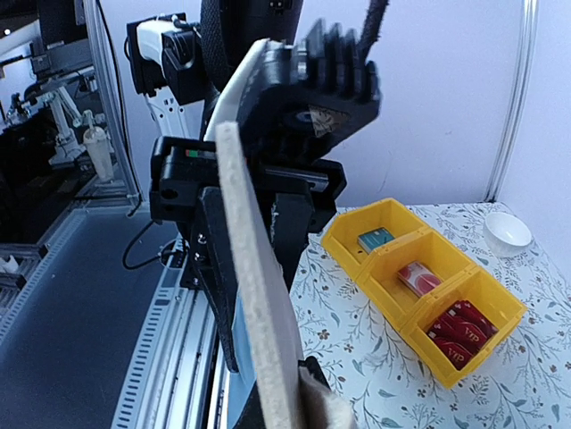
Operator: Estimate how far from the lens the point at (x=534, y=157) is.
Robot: approximately 576 millimetres
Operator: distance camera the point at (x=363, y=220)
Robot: approximately 597 millimetres
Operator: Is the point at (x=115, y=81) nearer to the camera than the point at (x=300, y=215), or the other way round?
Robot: the point at (x=300, y=215)
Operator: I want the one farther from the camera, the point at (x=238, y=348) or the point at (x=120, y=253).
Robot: the point at (x=120, y=253)
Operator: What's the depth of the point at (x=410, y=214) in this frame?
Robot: approximately 563 millimetres
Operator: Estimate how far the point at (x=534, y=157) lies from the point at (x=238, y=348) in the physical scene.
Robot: approximately 811 millimetres
